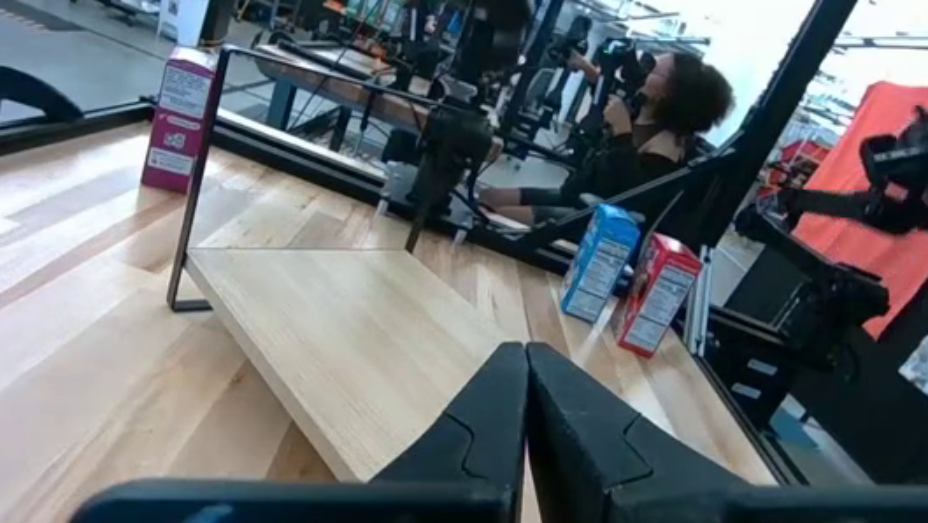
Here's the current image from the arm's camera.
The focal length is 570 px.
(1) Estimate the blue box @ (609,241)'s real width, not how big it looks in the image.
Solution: approximately 5.4 cm
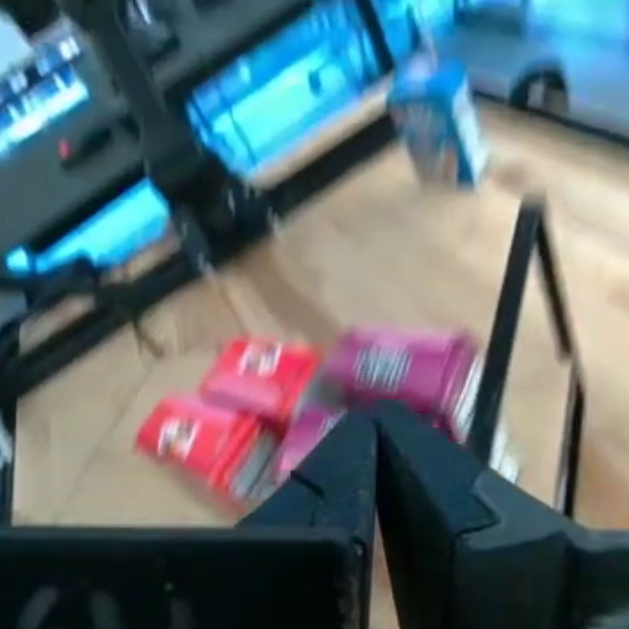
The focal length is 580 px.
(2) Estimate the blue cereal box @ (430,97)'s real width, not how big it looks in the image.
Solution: approximately 8.1 cm
